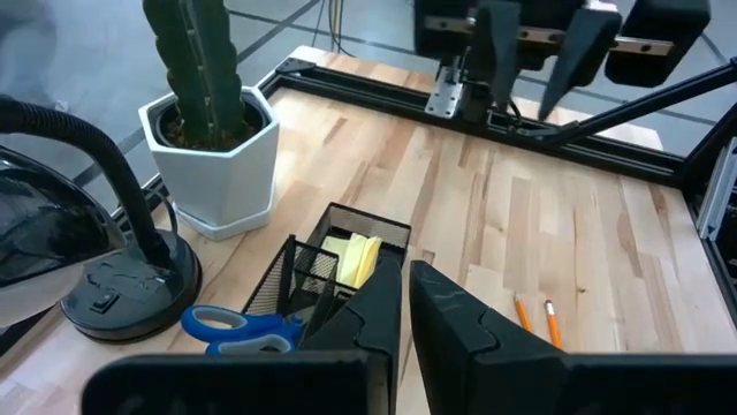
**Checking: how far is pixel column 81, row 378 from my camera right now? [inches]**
13.3 inches

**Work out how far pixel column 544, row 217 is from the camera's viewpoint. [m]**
0.535 meters

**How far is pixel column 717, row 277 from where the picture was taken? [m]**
0.487 meters

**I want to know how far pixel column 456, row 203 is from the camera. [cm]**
53.7 centimeters

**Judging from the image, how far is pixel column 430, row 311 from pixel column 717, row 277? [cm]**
60.7 centimeters

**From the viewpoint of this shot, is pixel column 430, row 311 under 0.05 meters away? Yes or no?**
no

